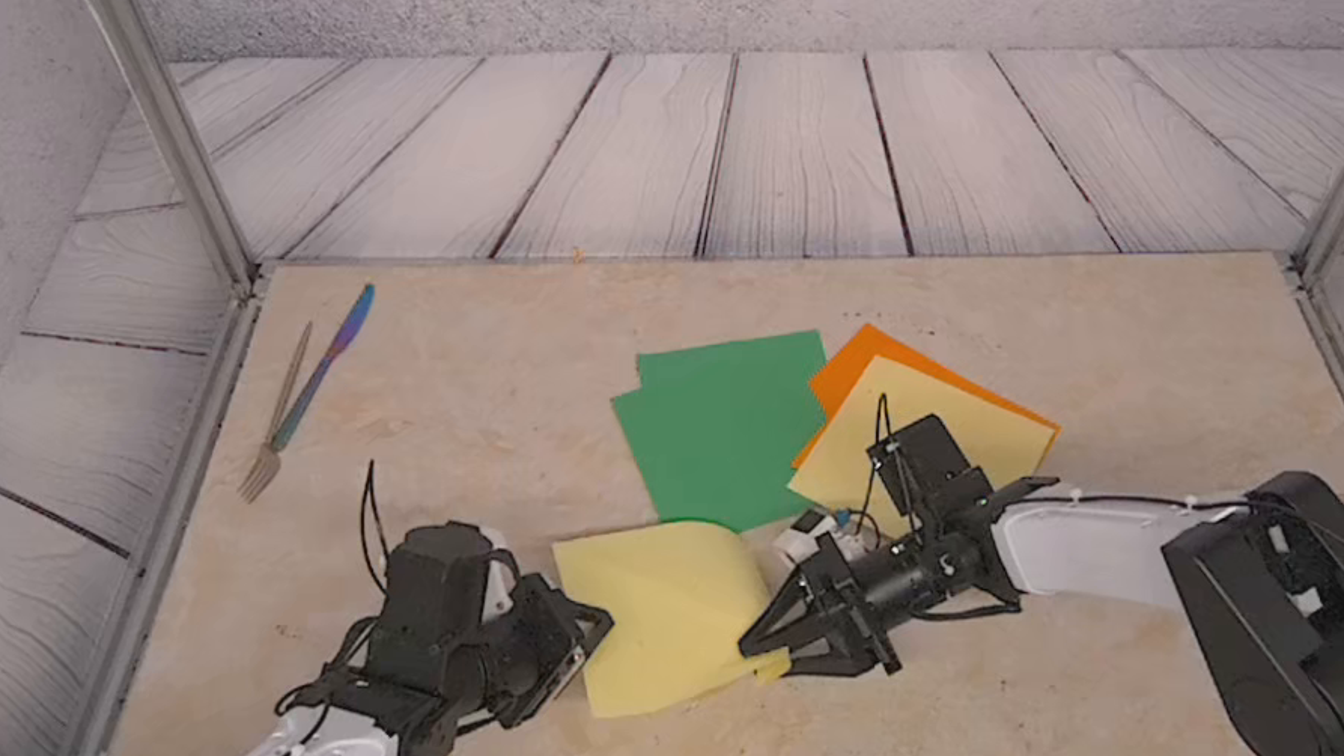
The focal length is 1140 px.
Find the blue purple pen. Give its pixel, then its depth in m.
(361, 309), 1.212 m
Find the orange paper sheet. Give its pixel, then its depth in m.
(833, 384), 1.142 m
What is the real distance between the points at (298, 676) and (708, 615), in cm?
34.7
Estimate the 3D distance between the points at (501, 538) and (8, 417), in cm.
39.7
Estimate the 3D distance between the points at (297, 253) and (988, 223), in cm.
76.4
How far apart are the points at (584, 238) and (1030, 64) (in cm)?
49.6
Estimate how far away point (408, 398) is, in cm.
112.9
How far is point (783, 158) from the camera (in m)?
1.181
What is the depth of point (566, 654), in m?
0.779
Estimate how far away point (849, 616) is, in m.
0.811
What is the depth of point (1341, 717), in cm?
51.5
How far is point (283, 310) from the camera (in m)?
1.207
